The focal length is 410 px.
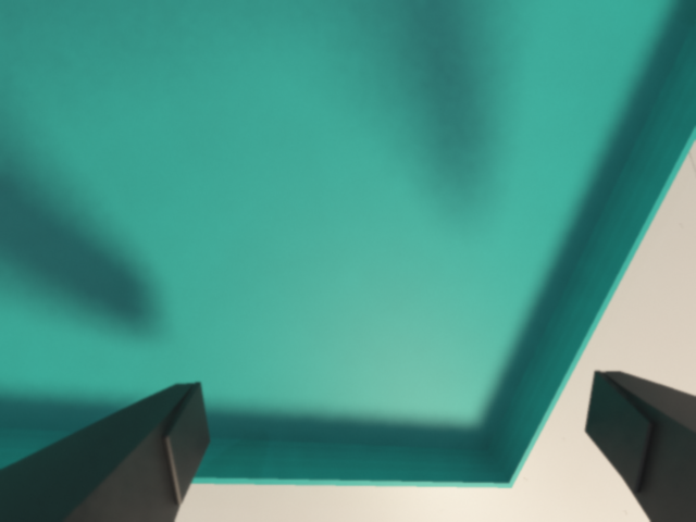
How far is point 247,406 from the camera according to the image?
0.129 m

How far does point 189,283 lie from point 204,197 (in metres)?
0.024

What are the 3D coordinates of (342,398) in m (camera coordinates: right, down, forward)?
(-0.002, 0.046, 0.136)

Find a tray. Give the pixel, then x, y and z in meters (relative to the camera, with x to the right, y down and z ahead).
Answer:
(326, 220), at (-0.006, -0.011, 0.112)

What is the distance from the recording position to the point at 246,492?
146 mm

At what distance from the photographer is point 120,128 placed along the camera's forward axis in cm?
9.3

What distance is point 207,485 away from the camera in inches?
5.55

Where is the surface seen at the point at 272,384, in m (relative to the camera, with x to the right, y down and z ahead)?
(-0.024, 0.039, 0.128)

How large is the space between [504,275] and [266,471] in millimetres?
96

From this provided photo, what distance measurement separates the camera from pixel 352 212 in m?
0.113

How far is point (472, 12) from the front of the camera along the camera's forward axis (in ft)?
0.328

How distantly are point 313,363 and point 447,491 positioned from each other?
0.303 feet

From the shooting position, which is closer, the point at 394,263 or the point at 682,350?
the point at 394,263

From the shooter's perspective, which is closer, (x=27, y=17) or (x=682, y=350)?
(x=27, y=17)

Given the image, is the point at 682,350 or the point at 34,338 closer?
the point at 34,338

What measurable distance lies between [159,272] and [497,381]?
0.391 ft

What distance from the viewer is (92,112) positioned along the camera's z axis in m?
0.091

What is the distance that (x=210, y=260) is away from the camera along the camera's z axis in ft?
0.357
